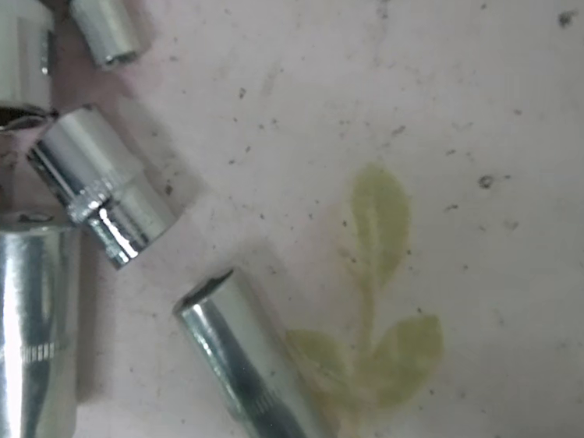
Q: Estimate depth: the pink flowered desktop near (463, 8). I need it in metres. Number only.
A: 0.108
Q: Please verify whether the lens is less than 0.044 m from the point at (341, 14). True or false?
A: false
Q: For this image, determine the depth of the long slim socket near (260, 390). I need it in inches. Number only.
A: 4.3
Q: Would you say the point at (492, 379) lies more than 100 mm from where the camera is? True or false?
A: true
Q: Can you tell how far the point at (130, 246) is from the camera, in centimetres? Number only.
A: 10.3
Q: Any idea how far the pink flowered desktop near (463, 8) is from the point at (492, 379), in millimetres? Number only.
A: 76
